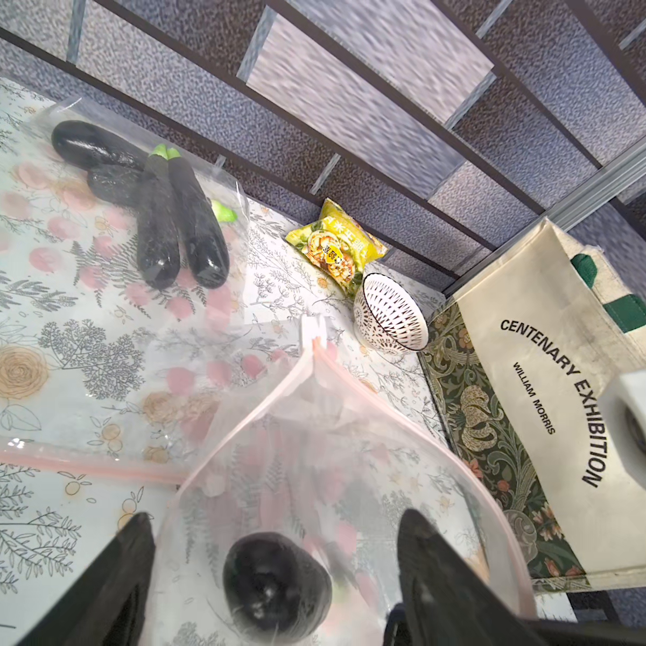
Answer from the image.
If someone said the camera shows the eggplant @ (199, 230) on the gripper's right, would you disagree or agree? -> disagree
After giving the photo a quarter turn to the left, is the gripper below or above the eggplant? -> above
